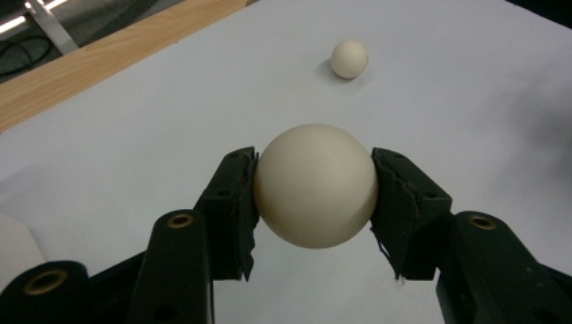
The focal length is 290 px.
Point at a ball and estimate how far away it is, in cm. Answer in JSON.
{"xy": [297, 205], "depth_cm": 8.3}
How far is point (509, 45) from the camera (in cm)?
37.4
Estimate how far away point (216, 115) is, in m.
0.299
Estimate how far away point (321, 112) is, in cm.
30.7
